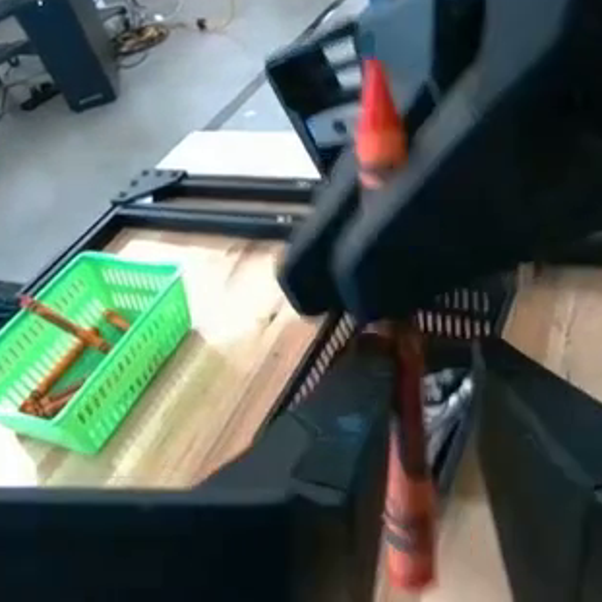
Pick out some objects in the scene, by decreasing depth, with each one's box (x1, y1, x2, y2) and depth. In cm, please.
1. black plastic basket: [265, 275, 515, 494], 42.9 cm
2. orange crayon: [354, 58, 436, 590], 10.7 cm

